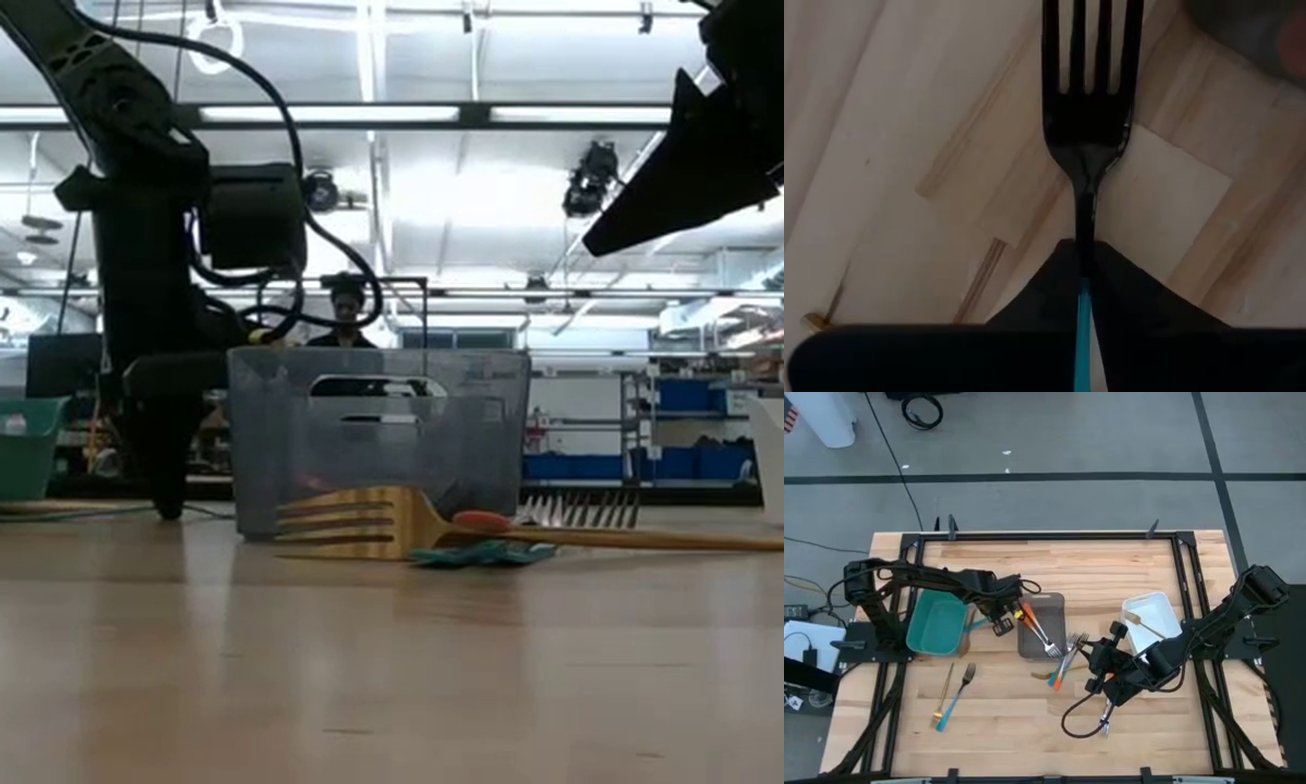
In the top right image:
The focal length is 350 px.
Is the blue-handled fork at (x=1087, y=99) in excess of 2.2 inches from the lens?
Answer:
yes
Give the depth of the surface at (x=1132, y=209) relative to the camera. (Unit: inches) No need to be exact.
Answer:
Measured from the camera, the surface at (x=1132, y=209) is 4 inches away.
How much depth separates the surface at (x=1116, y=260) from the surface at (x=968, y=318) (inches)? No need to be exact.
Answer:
Subtracting the depth of the surface at (x=1116, y=260) from that of the surface at (x=968, y=318) gives 1 inch.
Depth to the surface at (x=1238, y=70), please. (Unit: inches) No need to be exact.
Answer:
From the lens, the surface at (x=1238, y=70) is about 4 inches away.
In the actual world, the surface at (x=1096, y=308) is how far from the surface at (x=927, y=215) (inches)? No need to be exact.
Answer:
Going straight from the surface at (x=1096, y=308) to the surface at (x=927, y=215) covers 2 inches.
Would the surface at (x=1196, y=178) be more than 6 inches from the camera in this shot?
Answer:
no
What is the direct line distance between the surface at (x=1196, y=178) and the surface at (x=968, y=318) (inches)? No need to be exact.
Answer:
The actual distance between the surface at (x=1196, y=178) and the surface at (x=968, y=318) is close to 3 inches.
